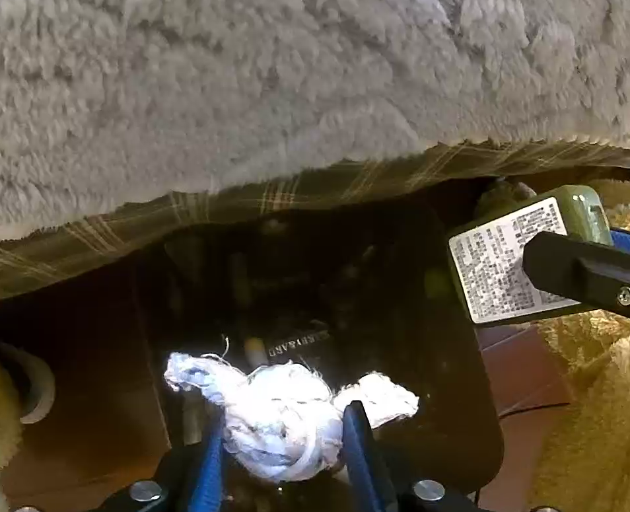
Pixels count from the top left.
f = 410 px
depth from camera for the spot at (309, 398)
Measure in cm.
11.0 centimeters
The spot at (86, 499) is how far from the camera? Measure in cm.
31.2 centimeters
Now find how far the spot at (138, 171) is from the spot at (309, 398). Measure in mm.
75 millimeters
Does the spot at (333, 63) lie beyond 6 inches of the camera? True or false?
False
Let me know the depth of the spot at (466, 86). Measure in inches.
3.8 inches
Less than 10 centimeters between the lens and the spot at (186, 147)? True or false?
True
